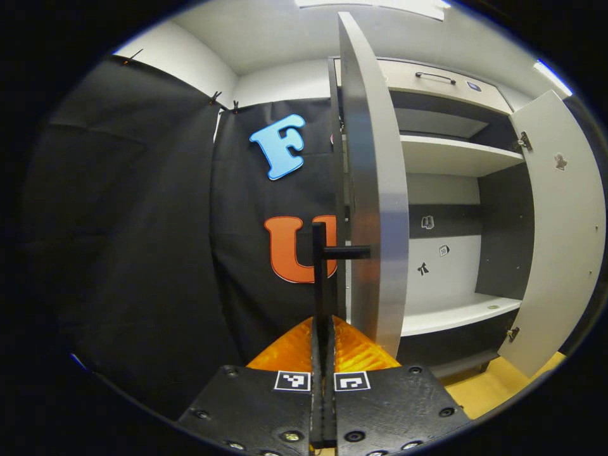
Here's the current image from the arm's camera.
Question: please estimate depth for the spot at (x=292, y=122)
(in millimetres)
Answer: About 864 mm.

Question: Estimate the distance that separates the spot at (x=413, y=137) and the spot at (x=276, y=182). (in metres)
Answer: About 0.640 m.

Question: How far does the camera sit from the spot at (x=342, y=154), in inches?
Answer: About 12.6 in.

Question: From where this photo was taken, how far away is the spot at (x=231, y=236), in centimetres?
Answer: About 86.3 cm.

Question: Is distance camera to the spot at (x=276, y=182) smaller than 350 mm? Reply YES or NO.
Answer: NO.

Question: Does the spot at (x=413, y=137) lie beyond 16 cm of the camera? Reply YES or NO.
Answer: YES.

